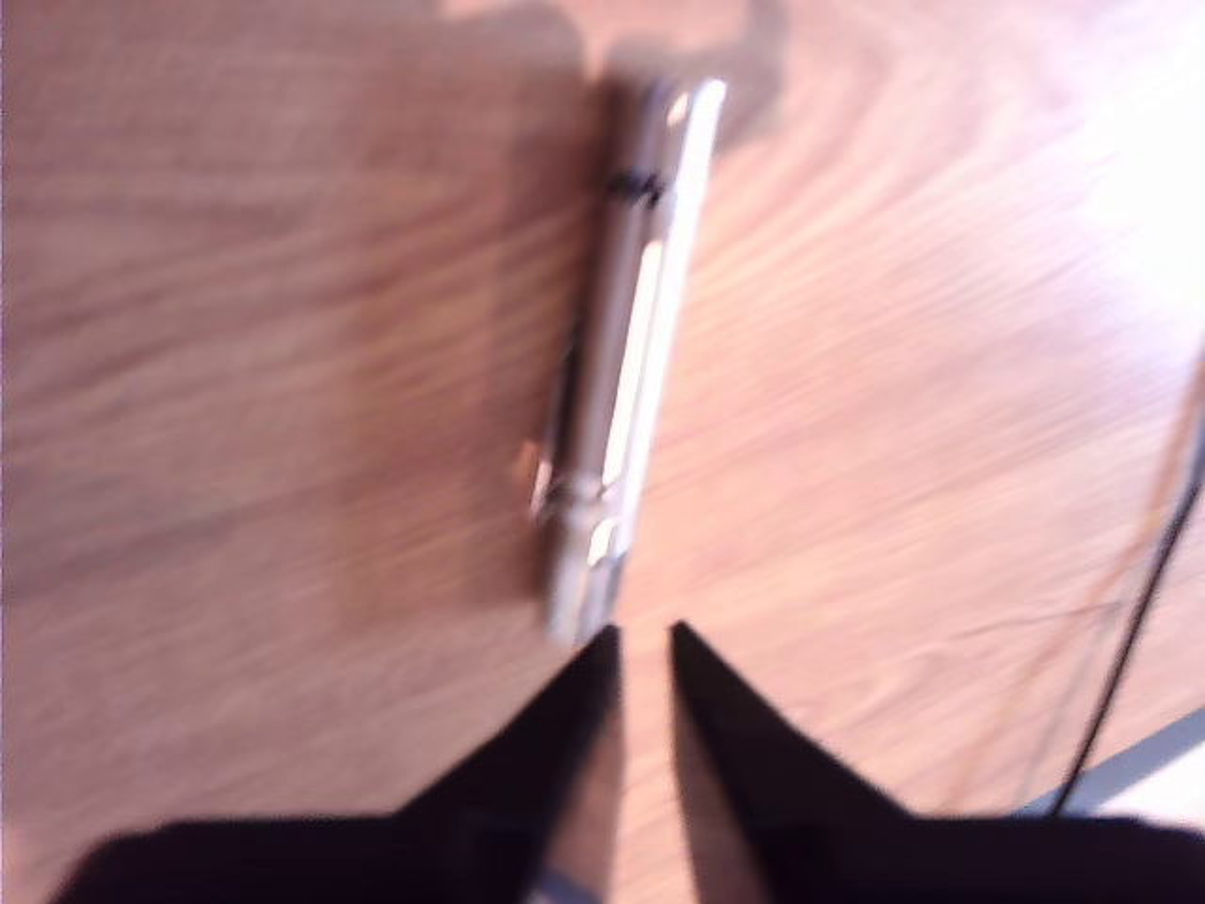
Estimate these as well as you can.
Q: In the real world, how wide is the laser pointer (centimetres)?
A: 2.0 centimetres
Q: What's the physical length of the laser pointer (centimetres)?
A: 11.8 centimetres
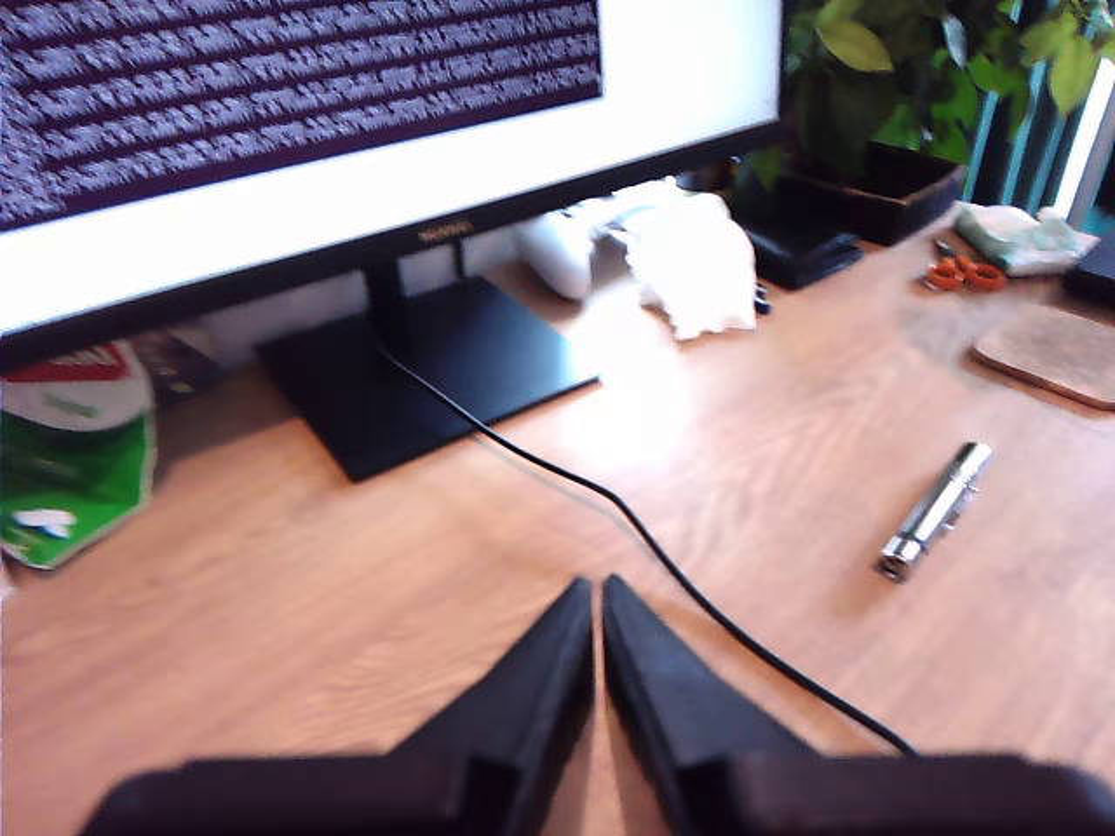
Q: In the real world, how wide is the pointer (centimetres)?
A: 2.3 centimetres
